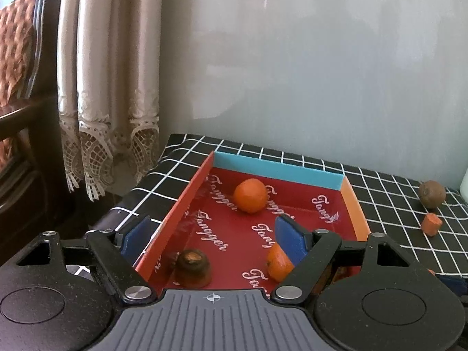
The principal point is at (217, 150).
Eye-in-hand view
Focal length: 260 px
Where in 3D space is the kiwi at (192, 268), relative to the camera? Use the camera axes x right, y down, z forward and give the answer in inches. [-0.7, 3.4, 7.4]
